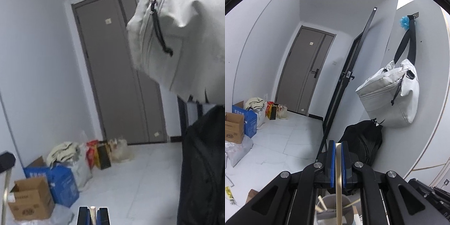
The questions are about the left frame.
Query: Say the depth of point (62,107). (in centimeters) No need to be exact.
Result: Around 205cm.
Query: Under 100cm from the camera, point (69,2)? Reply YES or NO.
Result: NO.
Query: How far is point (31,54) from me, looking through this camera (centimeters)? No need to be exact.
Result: Around 170cm.
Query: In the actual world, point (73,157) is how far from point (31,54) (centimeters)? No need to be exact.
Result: Around 102cm.
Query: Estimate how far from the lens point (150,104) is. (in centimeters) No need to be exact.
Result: Around 245cm.
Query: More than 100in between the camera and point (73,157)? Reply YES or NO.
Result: NO.
